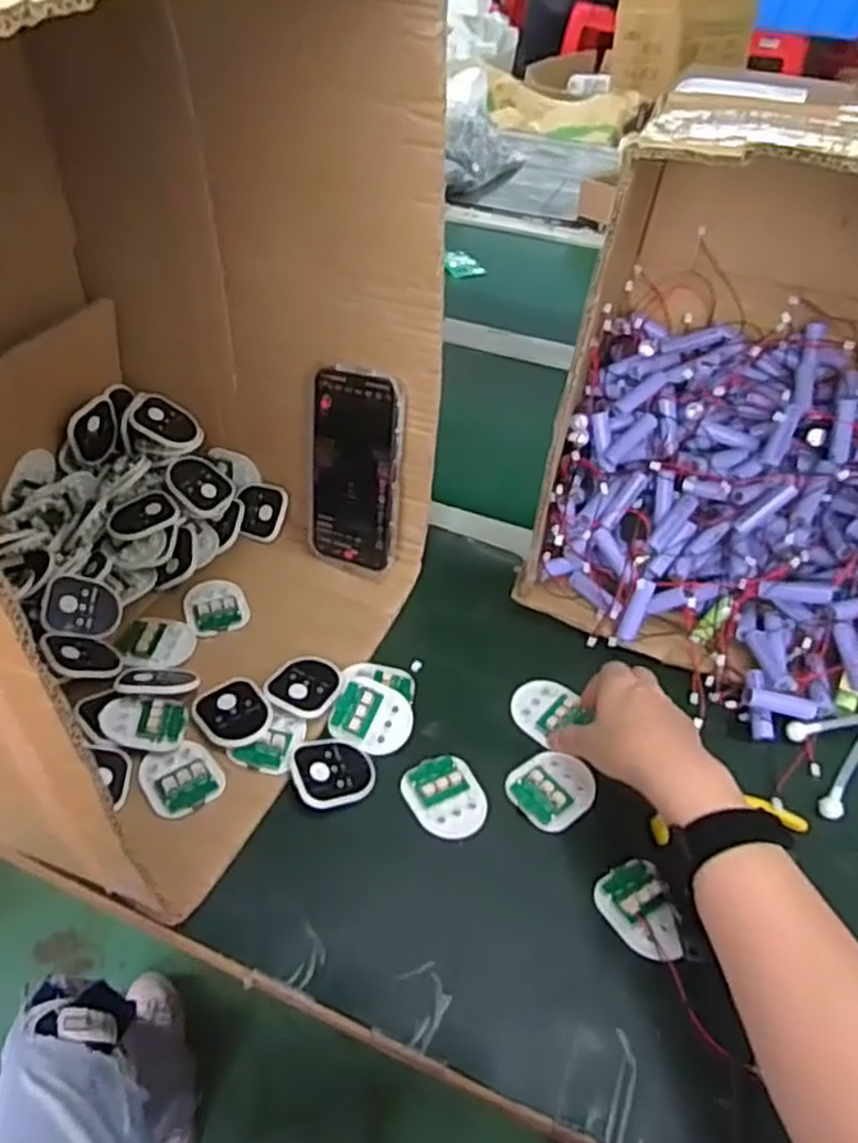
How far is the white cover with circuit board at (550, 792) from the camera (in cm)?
54.1
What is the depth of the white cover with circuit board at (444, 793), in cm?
53.7
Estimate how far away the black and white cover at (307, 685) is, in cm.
58.9
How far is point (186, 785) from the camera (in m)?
0.534
